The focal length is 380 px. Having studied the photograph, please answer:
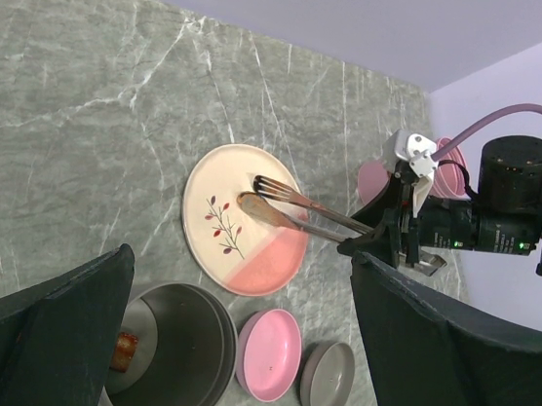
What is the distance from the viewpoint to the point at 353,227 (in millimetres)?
504

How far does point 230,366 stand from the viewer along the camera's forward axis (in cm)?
29.3

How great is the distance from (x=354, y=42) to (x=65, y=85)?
529mm

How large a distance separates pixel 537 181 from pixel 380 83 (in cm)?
56.8

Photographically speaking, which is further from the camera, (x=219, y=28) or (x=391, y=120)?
(x=391, y=120)

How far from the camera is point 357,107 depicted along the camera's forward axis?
775 mm

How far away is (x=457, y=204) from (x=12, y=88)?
472 millimetres

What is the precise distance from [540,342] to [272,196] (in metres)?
0.483

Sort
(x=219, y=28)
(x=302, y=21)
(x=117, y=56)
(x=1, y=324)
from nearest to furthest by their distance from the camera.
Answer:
(x=1, y=324), (x=117, y=56), (x=219, y=28), (x=302, y=21)

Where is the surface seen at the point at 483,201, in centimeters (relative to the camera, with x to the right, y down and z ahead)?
(21.3, -0.2, 38.8)

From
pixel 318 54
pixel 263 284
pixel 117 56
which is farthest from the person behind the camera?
pixel 318 54

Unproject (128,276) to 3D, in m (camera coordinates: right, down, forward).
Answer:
(-0.054, 0.028, 0.142)

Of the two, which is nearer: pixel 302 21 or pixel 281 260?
pixel 281 260

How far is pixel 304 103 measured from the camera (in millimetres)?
668

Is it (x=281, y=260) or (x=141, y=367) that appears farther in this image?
(x=281, y=260)

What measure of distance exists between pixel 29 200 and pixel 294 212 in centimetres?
34.9

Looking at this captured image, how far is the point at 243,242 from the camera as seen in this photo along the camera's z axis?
50.7 cm

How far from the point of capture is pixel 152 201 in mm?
444

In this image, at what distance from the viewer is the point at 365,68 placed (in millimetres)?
828

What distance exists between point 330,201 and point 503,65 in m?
0.597

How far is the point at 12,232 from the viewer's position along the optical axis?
34.4 centimetres

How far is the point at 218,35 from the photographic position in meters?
0.570

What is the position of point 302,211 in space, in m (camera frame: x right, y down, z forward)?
(0.048, 0.014, 0.590)
